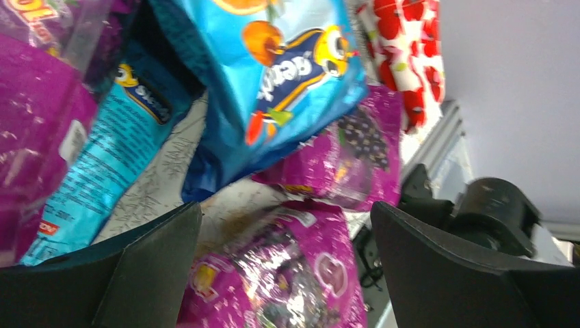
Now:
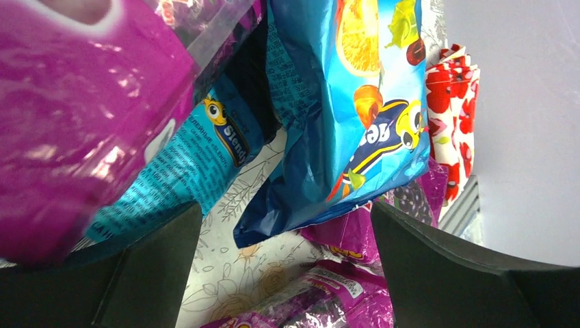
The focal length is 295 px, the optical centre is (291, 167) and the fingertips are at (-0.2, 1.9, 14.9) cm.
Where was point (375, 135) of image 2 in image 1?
[292, 70]
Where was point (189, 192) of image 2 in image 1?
[111, 154]
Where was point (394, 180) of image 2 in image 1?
[335, 111]
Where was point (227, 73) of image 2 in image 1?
[134, 37]
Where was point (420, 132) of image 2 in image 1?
[348, 58]
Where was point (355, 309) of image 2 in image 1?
[307, 236]
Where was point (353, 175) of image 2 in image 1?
[277, 114]
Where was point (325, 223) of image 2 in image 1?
[272, 167]
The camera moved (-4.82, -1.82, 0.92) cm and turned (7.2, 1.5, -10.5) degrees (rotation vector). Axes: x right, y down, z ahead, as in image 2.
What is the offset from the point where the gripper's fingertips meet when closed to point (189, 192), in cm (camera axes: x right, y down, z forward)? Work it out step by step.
In image 1: (111, 154)
Lens distortion: small
Without the rotation = (111, 154) rotated by (-7.2, -1.5, 10.5) degrees = (103, 157)
Parallax in x = 103 - 189 = -86 px
Pixels from centre = 103 - 291 = -188 px
Depth = (focal length · move right - pixels from centre · move ahead) / parallax = (295 · (-4.82) - (-188) · 0.92) / (-86) = (-1421.9 - (-172.96)) / (-86) = -1248.94 / (-86) = 14.5 cm
Right of the camera = (x - centre x) · depth / focal length = (189 - 291) · 14.5 / 295 = -5.0 cm
Down from the camera = (y - centre y) · depth / focal length = (192 - 167) · 14.5 / 295 = 1.2 cm
From the fingertips = (right, down, depth) - fingertips = (-5.0, 1.2, 14.5) - (-0.2, 1.9, 14.9) = (-4.8, -0.7, -0.4) cm
Between the fingers? maybe
